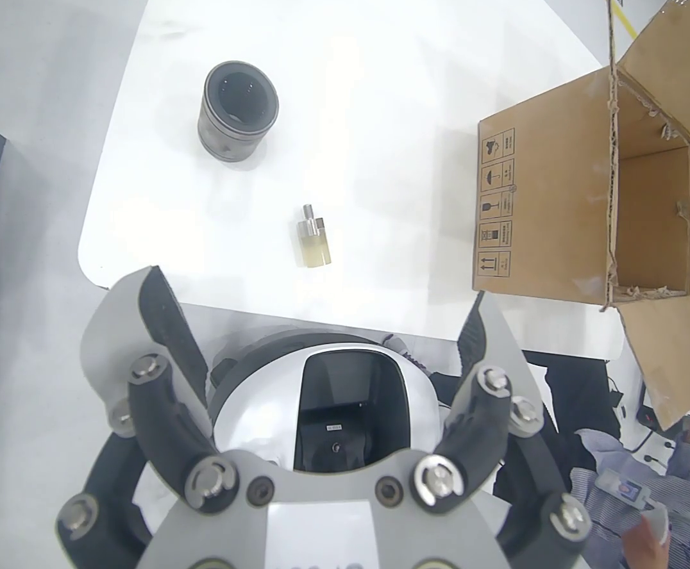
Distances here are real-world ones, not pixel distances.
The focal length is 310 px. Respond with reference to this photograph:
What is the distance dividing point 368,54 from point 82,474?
42.74 inches

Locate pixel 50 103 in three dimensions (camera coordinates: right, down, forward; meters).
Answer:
(-0.675, -0.414, 0.618)

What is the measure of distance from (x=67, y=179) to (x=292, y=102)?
0.697m

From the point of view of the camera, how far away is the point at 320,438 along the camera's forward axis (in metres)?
0.757

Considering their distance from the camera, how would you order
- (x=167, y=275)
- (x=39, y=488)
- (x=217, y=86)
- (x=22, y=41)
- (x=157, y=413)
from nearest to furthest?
1. (x=157, y=413)
2. (x=217, y=86)
3. (x=167, y=275)
4. (x=22, y=41)
5. (x=39, y=488)

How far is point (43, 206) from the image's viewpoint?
635 millimetres

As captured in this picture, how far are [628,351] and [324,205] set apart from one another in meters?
2.994

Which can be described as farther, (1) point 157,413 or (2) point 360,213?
(2) point 360,213

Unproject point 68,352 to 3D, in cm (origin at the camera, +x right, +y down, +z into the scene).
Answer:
(-66.2, 16.4, 68.4)

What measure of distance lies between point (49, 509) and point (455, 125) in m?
1.215

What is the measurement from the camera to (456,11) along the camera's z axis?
39.0cm

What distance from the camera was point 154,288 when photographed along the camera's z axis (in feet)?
0.331

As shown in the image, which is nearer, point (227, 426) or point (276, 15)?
point (276, 15)

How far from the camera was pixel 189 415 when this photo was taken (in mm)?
75

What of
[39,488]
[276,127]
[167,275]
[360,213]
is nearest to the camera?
[167,275]

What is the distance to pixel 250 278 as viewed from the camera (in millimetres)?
285

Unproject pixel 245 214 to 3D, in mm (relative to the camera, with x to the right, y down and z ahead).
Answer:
(-92, -65, 279)

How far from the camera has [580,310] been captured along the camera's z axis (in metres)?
0.592

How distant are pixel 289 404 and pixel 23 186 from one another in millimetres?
764

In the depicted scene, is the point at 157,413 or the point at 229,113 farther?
the point at 229,113

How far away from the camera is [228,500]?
0.056m

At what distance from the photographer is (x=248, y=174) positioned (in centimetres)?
27.7

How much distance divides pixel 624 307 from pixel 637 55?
0.822ft
